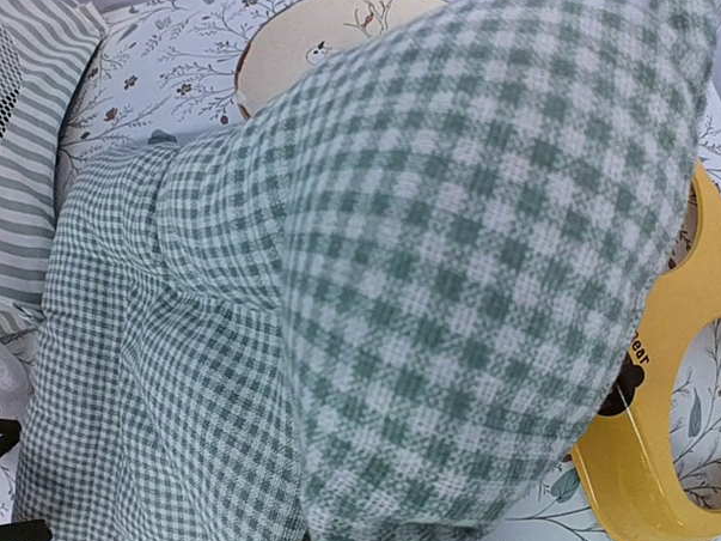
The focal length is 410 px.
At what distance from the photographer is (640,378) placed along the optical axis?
183mm

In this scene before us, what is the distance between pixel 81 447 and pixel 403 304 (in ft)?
0.80

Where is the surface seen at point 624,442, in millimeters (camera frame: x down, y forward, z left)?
(97, 182, -148)

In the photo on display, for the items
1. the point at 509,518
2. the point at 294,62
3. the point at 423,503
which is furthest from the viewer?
the point at 294,62

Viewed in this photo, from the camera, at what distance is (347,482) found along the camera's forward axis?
6.3cm

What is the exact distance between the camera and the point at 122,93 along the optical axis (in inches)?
12.78

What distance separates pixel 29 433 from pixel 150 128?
10.20 inches

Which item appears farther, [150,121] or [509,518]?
[150,121]

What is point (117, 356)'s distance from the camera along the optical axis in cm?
21.5

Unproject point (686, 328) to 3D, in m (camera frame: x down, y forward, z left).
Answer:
(0.035, 0.188, -0.195)

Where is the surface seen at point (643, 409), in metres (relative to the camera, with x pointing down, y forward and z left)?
(0.077, 0.178, -0.156)

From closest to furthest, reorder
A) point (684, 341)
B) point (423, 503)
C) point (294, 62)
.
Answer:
1. point (423, 503)
2. point (684, 341)
3. point (294, 62)

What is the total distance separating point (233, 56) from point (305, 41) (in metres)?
0.07

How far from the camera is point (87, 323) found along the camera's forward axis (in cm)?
21.5

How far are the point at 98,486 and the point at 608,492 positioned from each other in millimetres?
311

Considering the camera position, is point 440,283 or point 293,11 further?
point 293,11

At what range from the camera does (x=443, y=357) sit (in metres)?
0.07

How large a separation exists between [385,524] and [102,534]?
241 mm

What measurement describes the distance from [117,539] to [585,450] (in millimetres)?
293

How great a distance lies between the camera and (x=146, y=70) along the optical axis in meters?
0.33

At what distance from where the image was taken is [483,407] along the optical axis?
0.208 feet

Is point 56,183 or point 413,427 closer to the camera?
point 413,427

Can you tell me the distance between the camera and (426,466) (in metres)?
0.06
